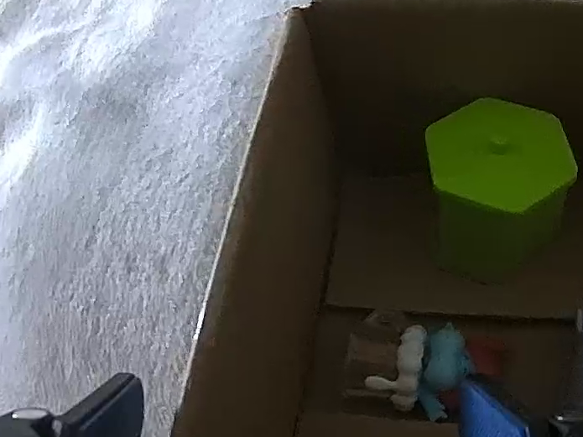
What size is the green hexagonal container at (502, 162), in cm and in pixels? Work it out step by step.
Real size ≈ 5.8 cm
Edges: (494, 98), (515, 270)
Size in pixels = √((515 - 494)² + (270 - 98)²) = 173 px
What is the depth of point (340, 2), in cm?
18.9
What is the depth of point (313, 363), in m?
0.211
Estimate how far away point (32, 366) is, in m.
0.247
